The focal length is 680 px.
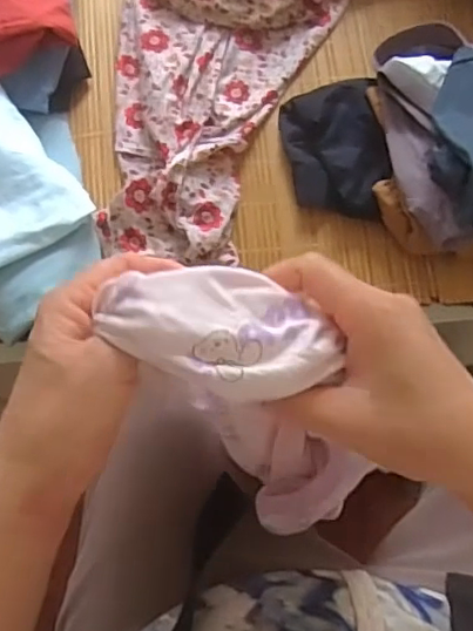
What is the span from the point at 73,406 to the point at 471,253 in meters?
0.506

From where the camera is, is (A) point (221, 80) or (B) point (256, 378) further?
(A) point (221, 80)

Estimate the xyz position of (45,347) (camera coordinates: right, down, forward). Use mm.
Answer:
(-90, 15, 320)

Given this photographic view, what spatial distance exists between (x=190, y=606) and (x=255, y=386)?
214 millimetres

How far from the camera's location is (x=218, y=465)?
20.75 inches

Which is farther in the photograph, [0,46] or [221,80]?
[221,80]

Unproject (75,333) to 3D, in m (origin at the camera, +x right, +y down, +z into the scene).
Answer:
(-0.077, 0.008, 0.325)

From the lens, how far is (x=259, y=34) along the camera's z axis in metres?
0.765

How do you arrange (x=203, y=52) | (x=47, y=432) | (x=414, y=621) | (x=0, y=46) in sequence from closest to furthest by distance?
(x=47, y=432), (x=414, y=621), (x=0, y=46), (x=203, y=52)

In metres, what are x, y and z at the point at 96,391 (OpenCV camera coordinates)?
(-0.064, 0.034, 0.313)

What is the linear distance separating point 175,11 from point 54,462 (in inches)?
23.13

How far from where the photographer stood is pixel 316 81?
75.2 centimetres

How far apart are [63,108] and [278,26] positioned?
0.871ft

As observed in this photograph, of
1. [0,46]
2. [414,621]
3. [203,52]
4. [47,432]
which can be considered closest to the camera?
[47,432]

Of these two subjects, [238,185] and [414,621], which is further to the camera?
[238,185]

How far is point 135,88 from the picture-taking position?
72.3cm

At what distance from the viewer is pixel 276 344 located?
1.013ft

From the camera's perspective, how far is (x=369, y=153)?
696 mm

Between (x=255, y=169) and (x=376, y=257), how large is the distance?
6.31 inches

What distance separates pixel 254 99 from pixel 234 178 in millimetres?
99

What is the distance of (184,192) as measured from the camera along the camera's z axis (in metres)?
0.684

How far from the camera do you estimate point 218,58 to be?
742mm

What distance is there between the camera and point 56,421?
305 mm
